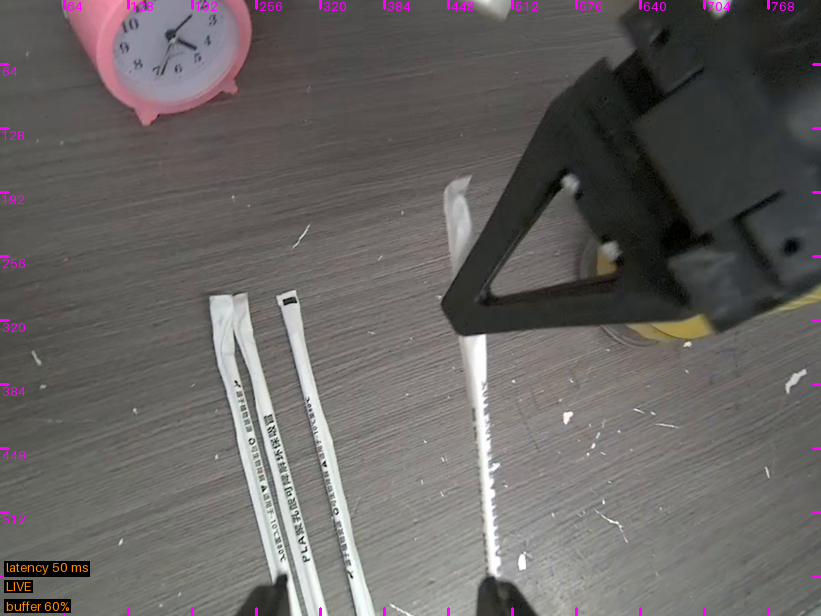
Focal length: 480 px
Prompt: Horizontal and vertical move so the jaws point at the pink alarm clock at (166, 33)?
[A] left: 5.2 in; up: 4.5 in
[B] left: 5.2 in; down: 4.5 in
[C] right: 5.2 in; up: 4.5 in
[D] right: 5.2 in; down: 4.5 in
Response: [A] left: 5.2 in; up: 4.5 in

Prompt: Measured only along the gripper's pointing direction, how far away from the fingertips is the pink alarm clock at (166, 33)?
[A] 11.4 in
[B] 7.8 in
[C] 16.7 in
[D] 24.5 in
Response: [A] 11.4 in

